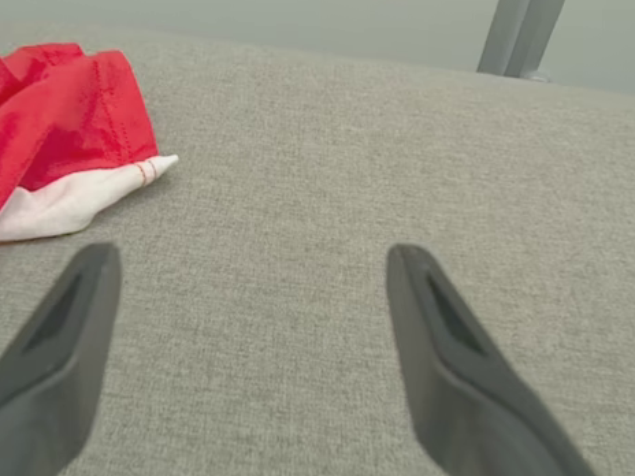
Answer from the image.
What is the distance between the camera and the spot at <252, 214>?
0.270 m from the camera.
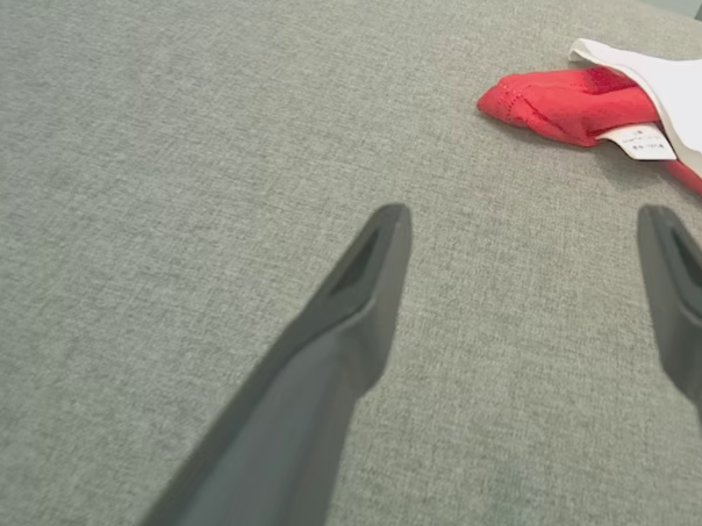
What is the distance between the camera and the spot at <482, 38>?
0.282 m from the camera.
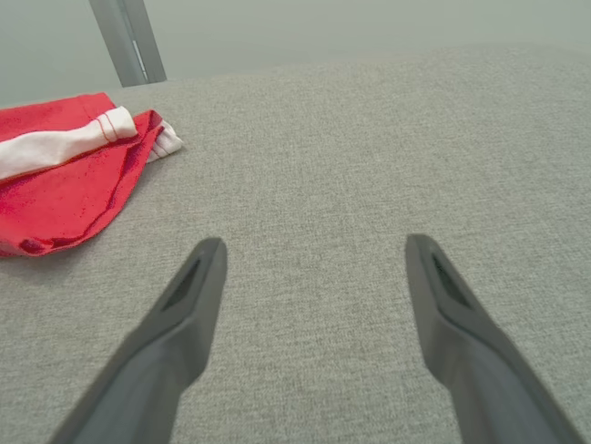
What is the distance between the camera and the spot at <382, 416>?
0.158 m from the camera.
